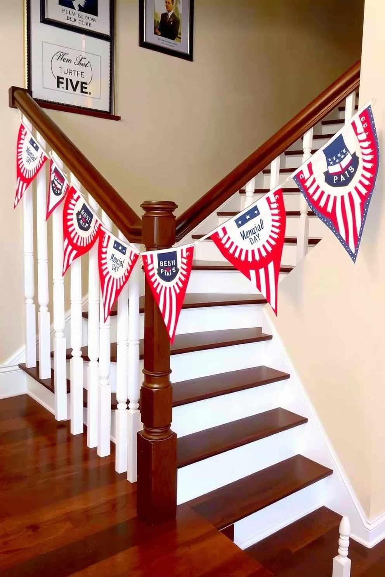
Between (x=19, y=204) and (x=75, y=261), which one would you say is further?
(x=19, y=204)

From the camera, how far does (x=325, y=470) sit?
211 centimetres

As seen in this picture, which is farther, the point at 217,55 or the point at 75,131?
the point at 217,55

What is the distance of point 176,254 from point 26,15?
1.65 metres

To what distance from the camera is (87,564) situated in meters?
1.37

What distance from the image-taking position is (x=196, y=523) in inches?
62.8

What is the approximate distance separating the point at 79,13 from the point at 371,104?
1622 mm

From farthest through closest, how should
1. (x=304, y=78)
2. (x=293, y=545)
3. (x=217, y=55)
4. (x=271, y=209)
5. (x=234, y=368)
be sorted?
(x=304, y=78)
(x=217, y=55)
(x=234, y=368)
(x=293, y=545)
(x=271, y=209)

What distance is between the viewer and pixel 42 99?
247cm

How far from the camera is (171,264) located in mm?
1538

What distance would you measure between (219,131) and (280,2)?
1151mm

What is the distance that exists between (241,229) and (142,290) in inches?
60.0

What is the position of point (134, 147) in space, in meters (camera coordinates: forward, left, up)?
(2.87, 0.34, 0.83)

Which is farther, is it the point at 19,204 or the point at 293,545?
the point at 19,204

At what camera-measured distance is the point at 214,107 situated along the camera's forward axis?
325cm

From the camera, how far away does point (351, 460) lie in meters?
2.07

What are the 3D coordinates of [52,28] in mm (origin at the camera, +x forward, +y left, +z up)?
(2453, 705, 1307)

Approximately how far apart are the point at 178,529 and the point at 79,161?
1343 mm

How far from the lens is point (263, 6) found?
3449 mm

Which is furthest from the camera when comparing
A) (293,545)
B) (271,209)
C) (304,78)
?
(304,78)

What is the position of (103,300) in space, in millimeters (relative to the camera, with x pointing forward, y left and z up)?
(1754, 320, -44)

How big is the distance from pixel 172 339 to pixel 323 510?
1169mm

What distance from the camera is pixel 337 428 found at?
2.12 m
